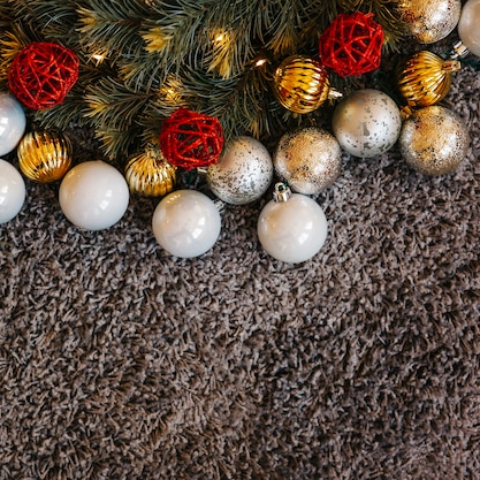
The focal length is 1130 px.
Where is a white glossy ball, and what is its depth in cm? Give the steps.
Pixel: (93, 196)
Edges: (59, 190), (128, 200)
Size in pixels = √((128 - 59)² + (200 - 190)²) = 70 px
Physical size ≈ 6.1 cm
Depth = focal length × physical size / size in pixels = 1130 × 6.1 / 70 = 98.5 cm
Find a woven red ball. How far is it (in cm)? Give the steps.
Pixel: (43, 75)
Edges: (14, 94), (74, 53)
Size in pixels = √((74 - 14)² + (94 - 53)²) = 73 px
Physical size ≈ 6.0 cm
Depth = focal length × physical size / size in pixels = 1130 × 6.0 / 73 = 92.9 cm
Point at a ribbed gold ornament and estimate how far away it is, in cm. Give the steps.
Pixel: (303, 84)
Edges: (275, 70), (338, 97)
Size in pixels = √((338 - 275)² + (97 - 70)²) = 69 px
Physical size ≈ 5.8 cm
Depth = focal length × physical size / size in pixels = 1130 × 5.8 / 69 = 95.0 cm
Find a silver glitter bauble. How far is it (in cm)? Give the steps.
Pixel: (366, 123)
Edges: (342, 147), (390, 98)
Size in pixels = √((390 - 342)² + (147 - 98)²) = 69 px
Physical size ≈ 6.1 cm
Depth = focal length × physical size / size in pixels = 1130 × 6.1 / 69 = 99.9 cm
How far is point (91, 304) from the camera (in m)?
1.015
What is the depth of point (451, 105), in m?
1.033
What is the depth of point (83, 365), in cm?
100.7
